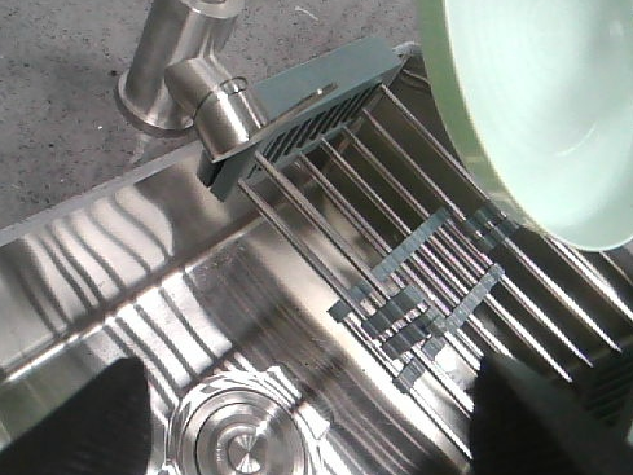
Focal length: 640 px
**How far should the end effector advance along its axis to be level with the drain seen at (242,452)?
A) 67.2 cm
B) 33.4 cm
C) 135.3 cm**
B) 33.4 cm

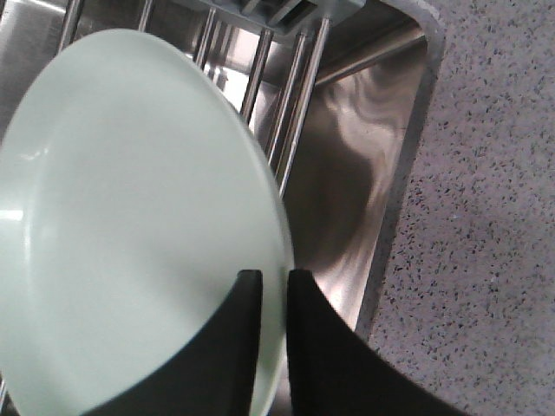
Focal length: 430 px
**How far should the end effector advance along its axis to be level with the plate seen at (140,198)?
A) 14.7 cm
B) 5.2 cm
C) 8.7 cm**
B) 5.2 cm

